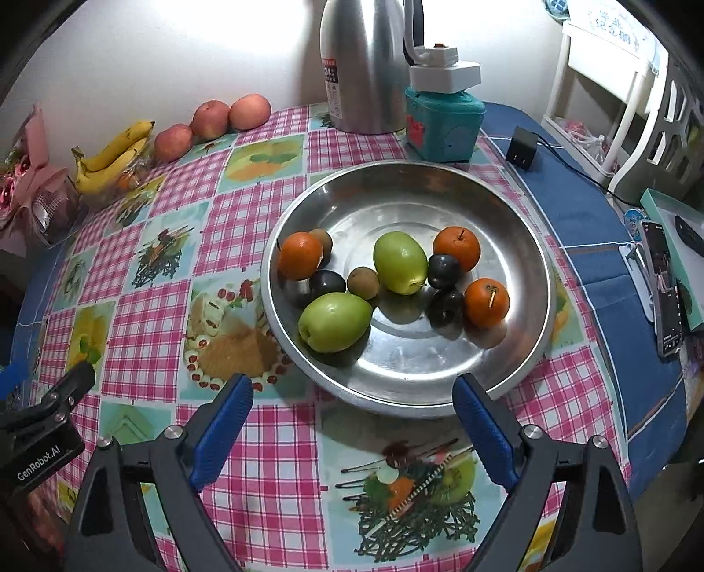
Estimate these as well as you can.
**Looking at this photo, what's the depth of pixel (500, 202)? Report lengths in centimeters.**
I'd estimate 21.0 cm.

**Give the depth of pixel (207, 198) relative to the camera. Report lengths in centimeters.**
Pixel (207, 198) sits about 29.1 cm away.

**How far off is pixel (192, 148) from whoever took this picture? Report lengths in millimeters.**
Depth: 384 mm.

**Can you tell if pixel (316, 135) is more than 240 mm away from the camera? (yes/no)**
yes

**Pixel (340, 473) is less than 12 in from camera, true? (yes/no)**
yes

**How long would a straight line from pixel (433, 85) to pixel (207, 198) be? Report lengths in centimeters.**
approx 29.6 cm

